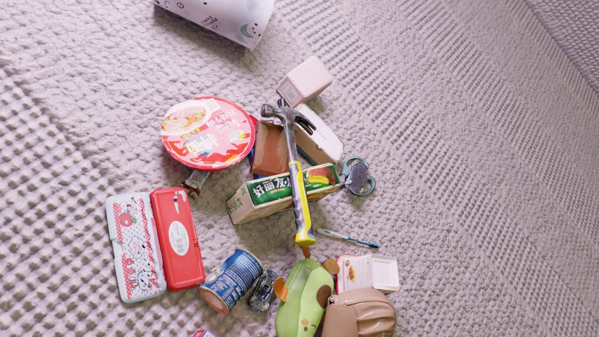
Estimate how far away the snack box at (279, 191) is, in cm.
95.5
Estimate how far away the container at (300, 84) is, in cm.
112.7
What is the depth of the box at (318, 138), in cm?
108.2
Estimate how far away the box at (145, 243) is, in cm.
81.2
